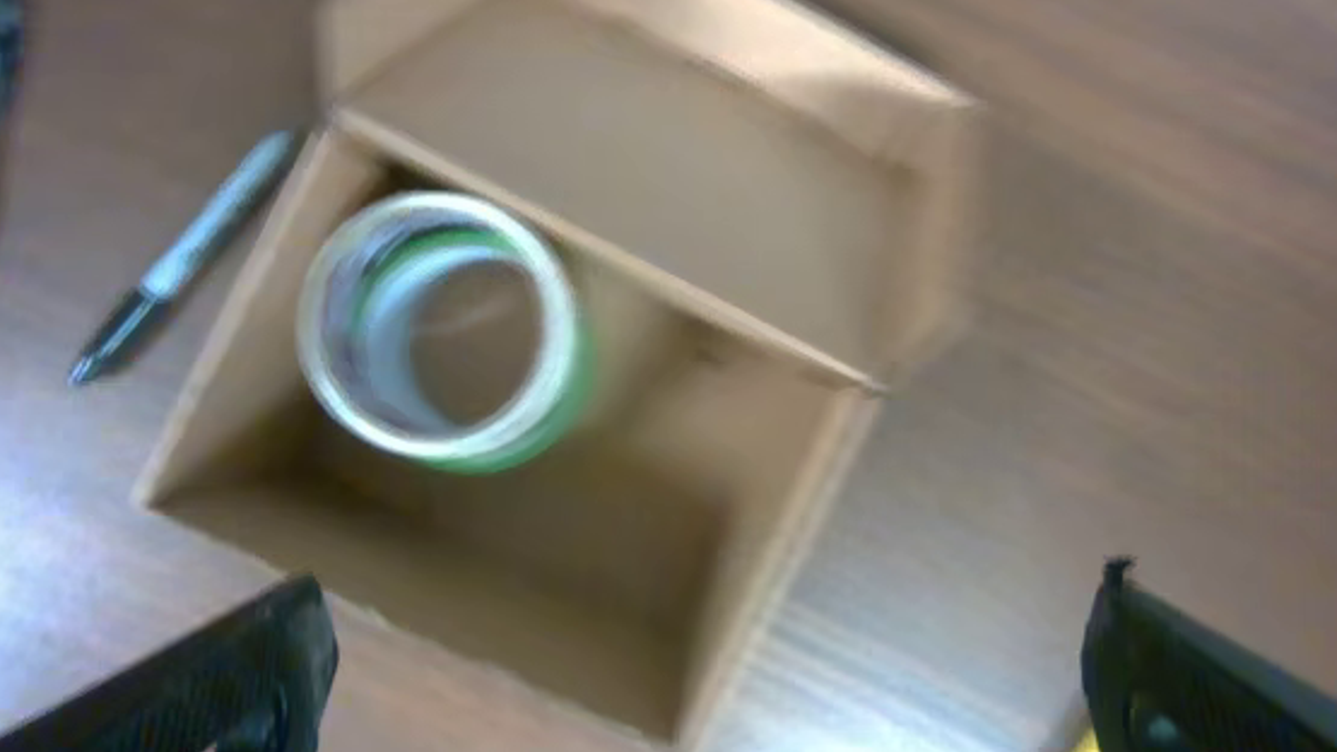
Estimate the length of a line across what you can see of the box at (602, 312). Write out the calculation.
Actual span ~ 25.0 cm
Edge pixels: (296, 165), (860, 437)
Span in pixels = sqrt((860 - 296)**2 + (437 - 165)**2) = 626 px
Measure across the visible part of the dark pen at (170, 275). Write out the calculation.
Actual span ~ 14.2 cm
Edge pixels: (78, 384), (292, 133)
Span in pixels = sqrt((292 - 78)**2 + (384 - 133)**2) = 330 px
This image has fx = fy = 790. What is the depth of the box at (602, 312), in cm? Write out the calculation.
Depth = focal length * actual span / span in pixels = 790 * 25.0 / 626 = 31.5 cm
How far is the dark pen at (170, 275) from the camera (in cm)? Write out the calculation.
Depth = focal length * actual span / span in pixels = 790 * 14.2 / 330 = 34.0 cm
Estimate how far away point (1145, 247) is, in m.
0.365
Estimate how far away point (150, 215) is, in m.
0.339
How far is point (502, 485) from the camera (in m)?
0.347
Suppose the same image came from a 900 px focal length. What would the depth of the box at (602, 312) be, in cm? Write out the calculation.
Depth = focal length * actual span / span in pixels = 900 * 25.0 / 626 = 35.9 cm
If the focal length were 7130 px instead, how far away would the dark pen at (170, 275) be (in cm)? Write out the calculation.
Depth = focal length * actual span / span in pixels = 7130 * 14.2 / 330 = 306.8 cm
